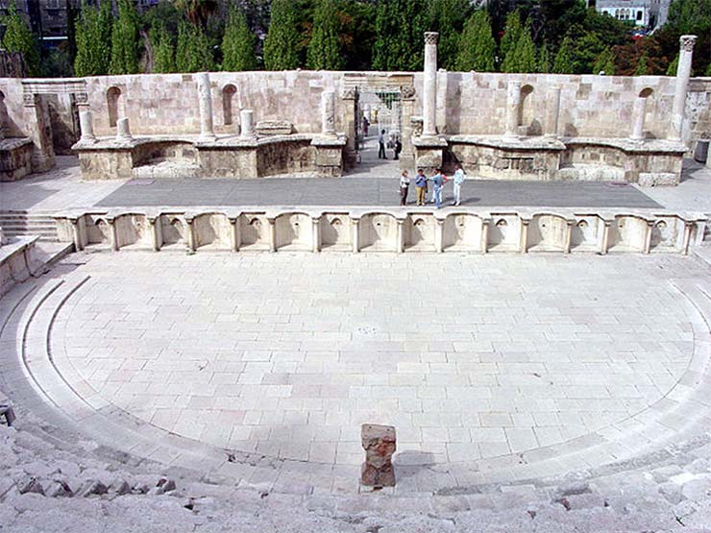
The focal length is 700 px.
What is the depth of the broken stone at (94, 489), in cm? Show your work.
Edge pixels: (82, 491), (108, 489)
Actual size ≈ 21.5 cm
Size in pixels = √((108 − 82)² + (491 − 489)²) = 26 px
Depth = focal length × actual size / size in pixels = 700 × 21.5 / 26 = 578.8 cm
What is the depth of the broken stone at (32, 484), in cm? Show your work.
Edge pixels: (19, 488), (43, 488)
Actual size ≈ 19.8 cm
Size in pixels = 43 − 19 = 24 px
Depth = focal length × actual size / size in pixels = 700 × 19.8 / 24 = 577.5 cm
